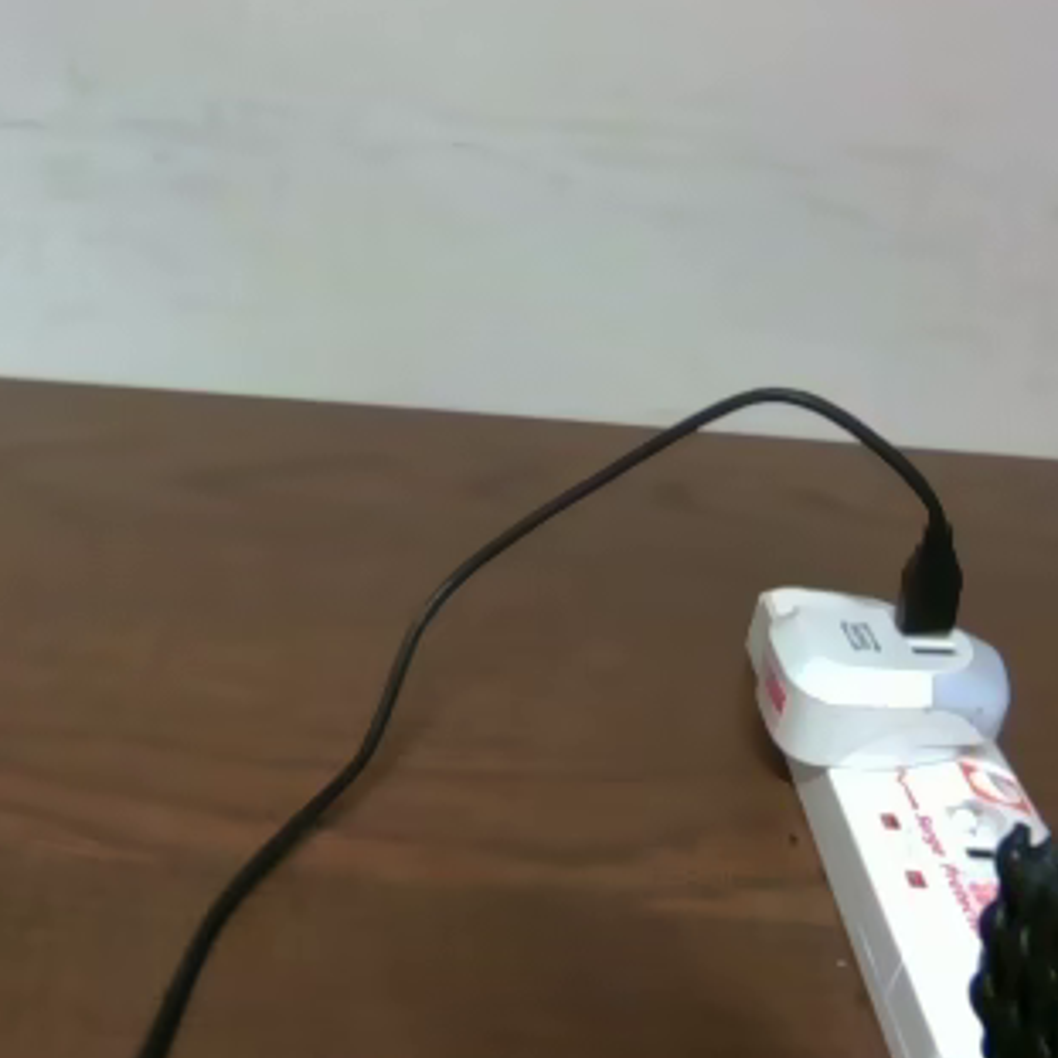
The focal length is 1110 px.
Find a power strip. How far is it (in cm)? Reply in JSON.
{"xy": [882, 702], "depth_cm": 32.4}
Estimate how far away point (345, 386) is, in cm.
61.1
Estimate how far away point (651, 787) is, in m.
0.36
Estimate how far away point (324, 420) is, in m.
0.60
